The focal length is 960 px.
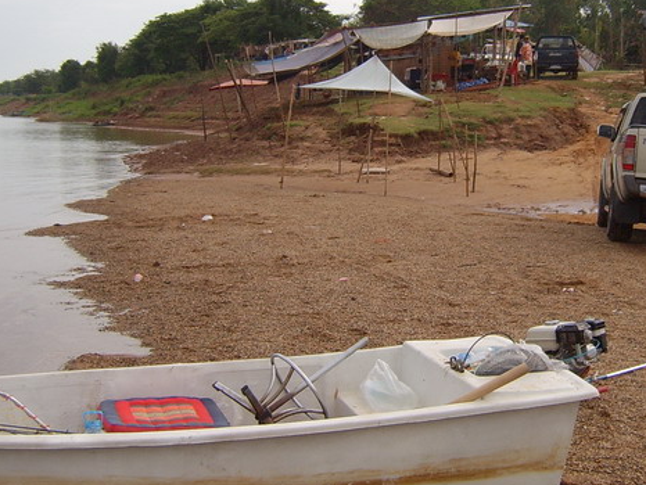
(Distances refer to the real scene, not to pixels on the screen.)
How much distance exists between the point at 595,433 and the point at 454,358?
1.23 metres

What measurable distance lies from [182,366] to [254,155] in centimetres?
2212

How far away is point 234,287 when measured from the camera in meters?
9.53

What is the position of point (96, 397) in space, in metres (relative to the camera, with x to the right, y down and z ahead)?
(-1.16, 0.79, 4.94)

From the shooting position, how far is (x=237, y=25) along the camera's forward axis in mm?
59974

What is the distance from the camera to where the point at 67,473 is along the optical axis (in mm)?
3918

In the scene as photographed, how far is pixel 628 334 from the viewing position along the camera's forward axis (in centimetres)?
737

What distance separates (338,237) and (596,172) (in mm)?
9122

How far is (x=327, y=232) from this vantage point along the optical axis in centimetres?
1309

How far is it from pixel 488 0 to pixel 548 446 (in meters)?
60.9

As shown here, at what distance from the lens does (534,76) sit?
31.7 m

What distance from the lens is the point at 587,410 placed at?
5719mm

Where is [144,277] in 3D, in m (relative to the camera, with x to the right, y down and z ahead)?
(-1.92, 0.38, 10.43)

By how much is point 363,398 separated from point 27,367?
3.58 metres

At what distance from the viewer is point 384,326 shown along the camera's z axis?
7.79 m

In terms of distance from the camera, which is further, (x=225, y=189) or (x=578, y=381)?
(x=225, y=189)

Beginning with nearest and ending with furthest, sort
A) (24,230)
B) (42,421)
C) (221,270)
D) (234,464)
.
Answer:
1. (234,464)
2. (42,421)
3. (221,270)
4. (24,230)

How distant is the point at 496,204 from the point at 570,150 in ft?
18.7

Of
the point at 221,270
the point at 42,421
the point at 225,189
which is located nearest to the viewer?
the point at 42,421

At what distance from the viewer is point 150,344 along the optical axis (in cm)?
774

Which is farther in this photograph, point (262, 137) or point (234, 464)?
point (262, 137)

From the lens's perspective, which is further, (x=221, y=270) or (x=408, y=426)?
(x=221, y=270)

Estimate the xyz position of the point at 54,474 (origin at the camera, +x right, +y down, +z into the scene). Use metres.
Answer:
(-1.09, 0.94, 3.92)
